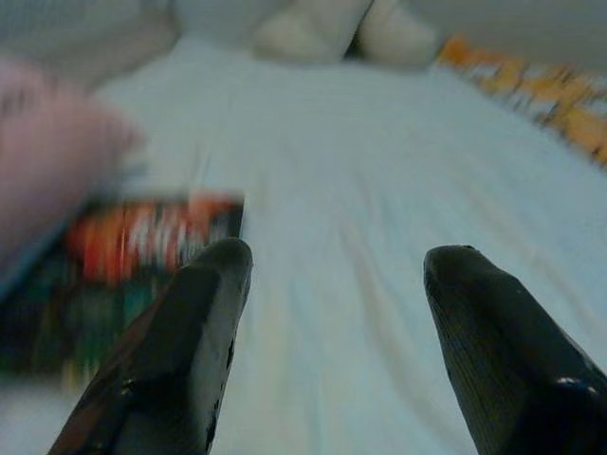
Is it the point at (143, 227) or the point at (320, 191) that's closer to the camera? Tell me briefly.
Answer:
The point at (143, 227) is closer to the camera.
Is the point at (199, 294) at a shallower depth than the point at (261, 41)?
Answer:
yes
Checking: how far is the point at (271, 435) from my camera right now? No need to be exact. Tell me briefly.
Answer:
The point at (271, 435) sits about 21 cm away.
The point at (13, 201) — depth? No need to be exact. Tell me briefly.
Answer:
Somewhere near 24 cm.
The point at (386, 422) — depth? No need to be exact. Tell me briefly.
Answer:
I'd say 23 cm.
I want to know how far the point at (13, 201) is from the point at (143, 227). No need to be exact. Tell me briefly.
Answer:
Close to 10 cm.
